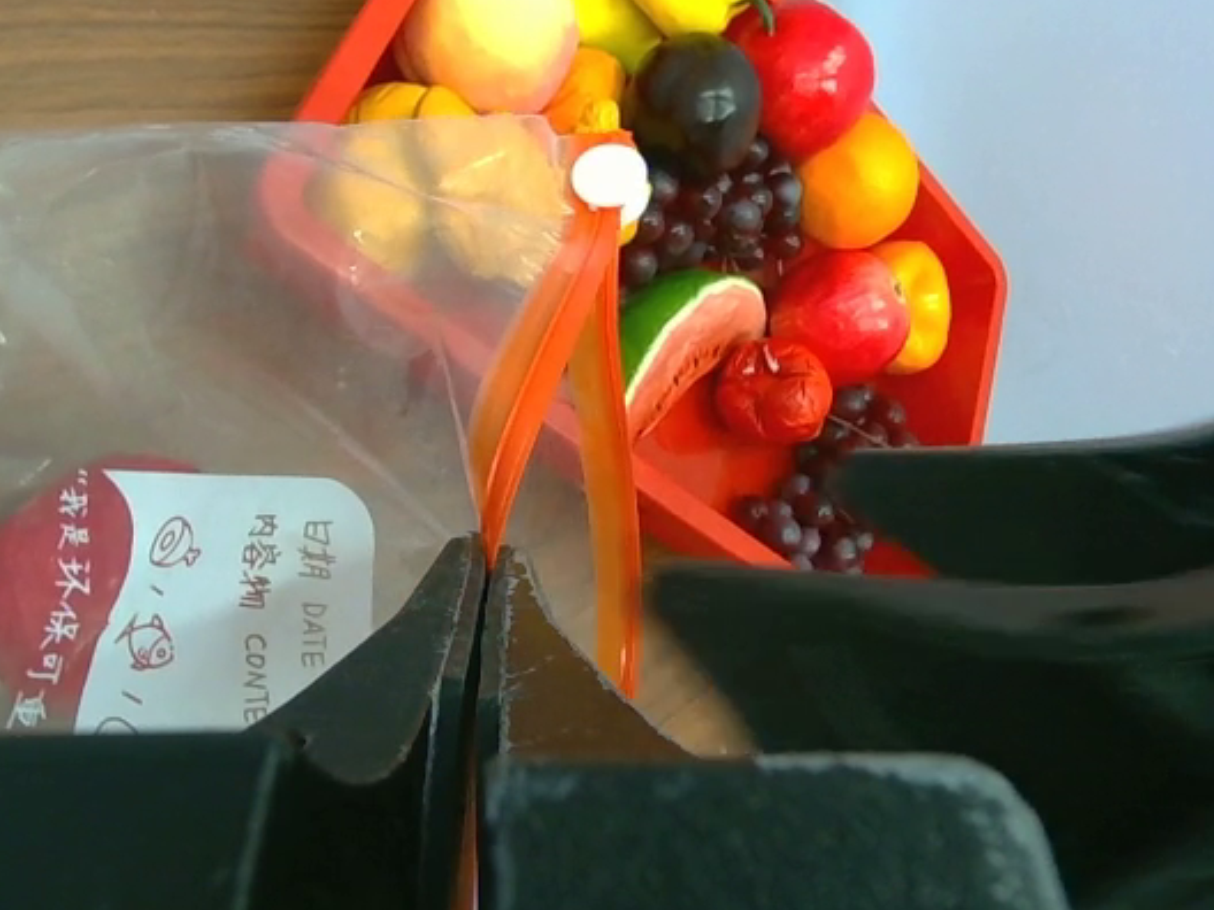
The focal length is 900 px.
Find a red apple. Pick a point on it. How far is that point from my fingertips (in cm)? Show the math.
Where the fingertips would meet: pixel (489, 560), depth ≈ 14.8 cm
Red apple: pixel (838, 306), depth ≈ 49.5 cm
Ahead = object depth − fingertip depth = 49.5 − 14.8 = 34.7 cm
Right of the fingertips ≈ 17.3 cm
Down from the fingertips ≈ -8.3 cm
Total distance = √(ahead² + right² + down²) = √(34.7² + 17.3² + (-8.3)²) = 39.7 cm
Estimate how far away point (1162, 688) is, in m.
0.109
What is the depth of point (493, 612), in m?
0.112
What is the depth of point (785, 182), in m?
0.468
